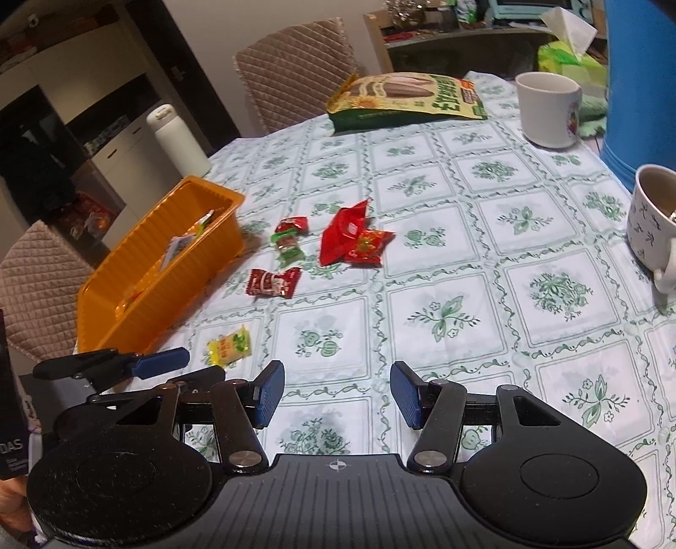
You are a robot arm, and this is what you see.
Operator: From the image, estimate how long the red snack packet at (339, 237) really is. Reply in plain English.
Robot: Around 8.0 centimetres long.
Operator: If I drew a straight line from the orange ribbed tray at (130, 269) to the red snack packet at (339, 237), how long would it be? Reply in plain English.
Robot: That's roughly 35.4 centimetres.
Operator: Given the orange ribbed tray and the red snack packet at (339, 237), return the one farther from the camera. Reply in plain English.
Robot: The orange ribbed tray is further away.
